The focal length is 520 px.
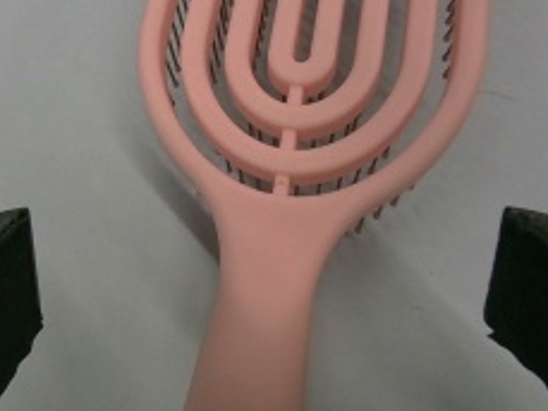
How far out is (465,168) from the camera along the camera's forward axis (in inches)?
5.52

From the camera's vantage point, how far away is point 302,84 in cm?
11.2

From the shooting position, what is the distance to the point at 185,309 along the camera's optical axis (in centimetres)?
12.5

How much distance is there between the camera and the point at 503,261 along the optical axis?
3.63 inches

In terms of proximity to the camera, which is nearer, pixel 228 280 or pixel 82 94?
pixel 228 280

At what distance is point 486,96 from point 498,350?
66mm

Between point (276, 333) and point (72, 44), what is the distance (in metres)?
0.10

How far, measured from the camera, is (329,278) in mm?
129

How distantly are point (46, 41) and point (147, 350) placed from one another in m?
0.10

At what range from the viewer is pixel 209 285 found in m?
0.13

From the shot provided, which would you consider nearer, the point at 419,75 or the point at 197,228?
the point at 419,75

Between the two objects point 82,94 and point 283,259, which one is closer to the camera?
point 283,259

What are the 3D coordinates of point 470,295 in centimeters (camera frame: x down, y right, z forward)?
(2.1, 4.6, 13.0)

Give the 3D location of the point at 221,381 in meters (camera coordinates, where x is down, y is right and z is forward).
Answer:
(0.033, -0.010, 0.098)

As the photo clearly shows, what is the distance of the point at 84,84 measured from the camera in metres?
0.14

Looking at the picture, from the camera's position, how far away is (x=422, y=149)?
0.352ft

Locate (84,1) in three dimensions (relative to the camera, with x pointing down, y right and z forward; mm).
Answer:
(-63, -58, 153)

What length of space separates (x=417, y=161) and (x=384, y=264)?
3.3 centimetres

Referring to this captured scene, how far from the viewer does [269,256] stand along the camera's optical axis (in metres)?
0.11

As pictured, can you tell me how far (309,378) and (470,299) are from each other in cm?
4.3

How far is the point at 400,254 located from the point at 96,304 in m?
0.08
